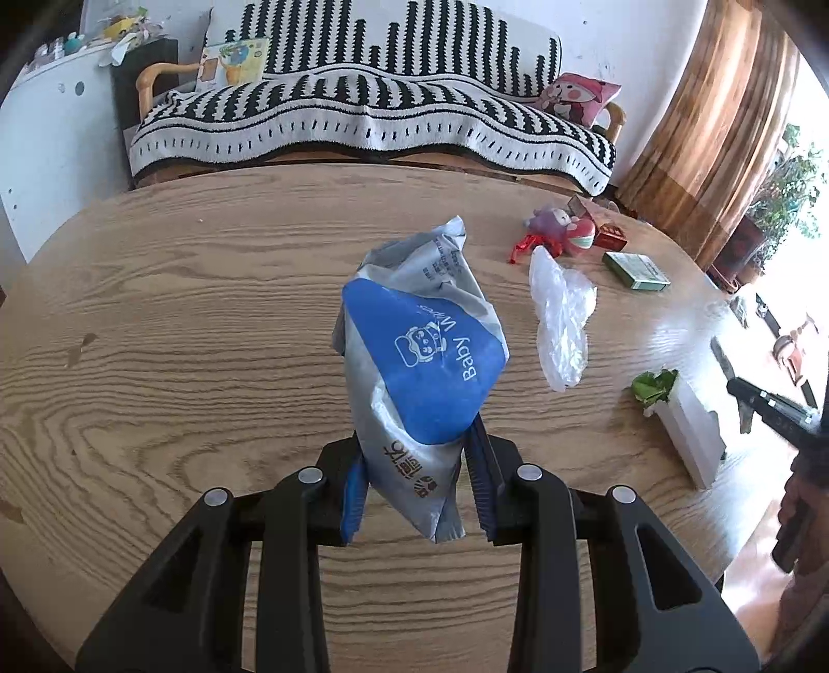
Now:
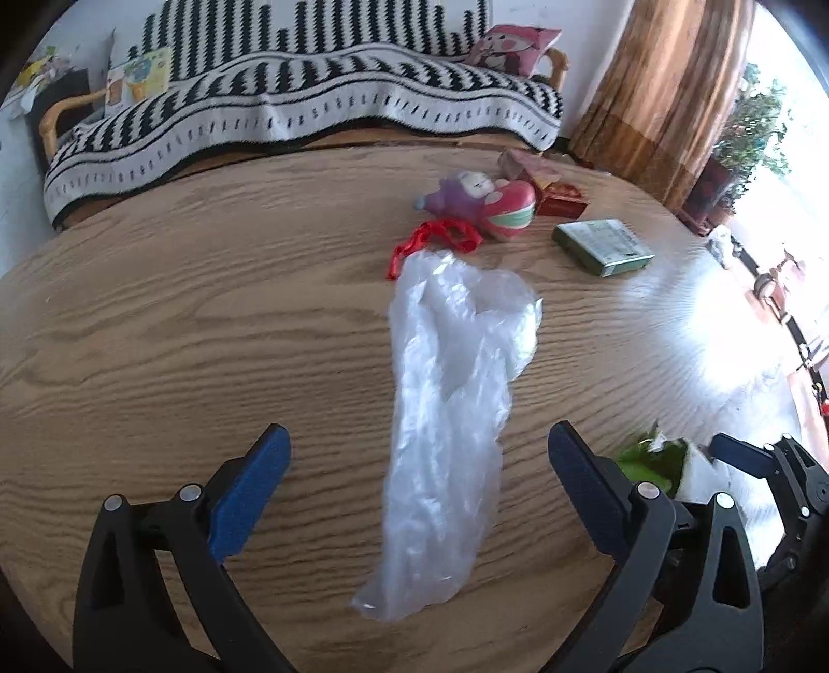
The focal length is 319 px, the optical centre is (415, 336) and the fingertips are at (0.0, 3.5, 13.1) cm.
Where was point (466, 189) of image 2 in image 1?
[556, 219]
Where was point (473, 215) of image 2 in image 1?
[559, 235]
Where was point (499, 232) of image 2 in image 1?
[573, 249]
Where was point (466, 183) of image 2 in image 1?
[556, 214]
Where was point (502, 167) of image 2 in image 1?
[571, 208]
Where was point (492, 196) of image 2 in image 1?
[571, 226]
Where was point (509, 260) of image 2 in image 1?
[576, 267]
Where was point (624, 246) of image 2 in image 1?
[649, 273]
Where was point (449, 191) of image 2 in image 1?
[547, 218]
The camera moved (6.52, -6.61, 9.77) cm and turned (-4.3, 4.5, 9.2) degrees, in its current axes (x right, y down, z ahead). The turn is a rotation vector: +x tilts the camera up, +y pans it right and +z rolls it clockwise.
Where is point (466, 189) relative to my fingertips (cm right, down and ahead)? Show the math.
Same point in image 1: (556, 219)
Lens distortion: too large to triangulate
Estimated depth ≈ 18.5 cm
Right of the camera ≈ 3.2 cm
Down from the camera ≈ -9.3 cm
Offset = (right, down, depth) − fingertips = (3.2, -9.3, 18.5) − (0.0, 3.5, 13.1) = (3.2, -12.8, 5.4) cm
Between the fingers? no
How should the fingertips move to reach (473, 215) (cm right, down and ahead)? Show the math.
Same point in image 1: (559, 235)
Lens distortion: too large to triangulate
Estimated depth ≈ 18.5 cm
Right of the camera ≈ 3.6 cm
Down from the camera ≈ -7.5 cm
Offset = (right, down, depth) − fingertips = (3.6, -7.5, 18.5) − (0.0, 3.5, 13.1) = (3.6, -11.0, 5.4) cm
Between the fingers? no
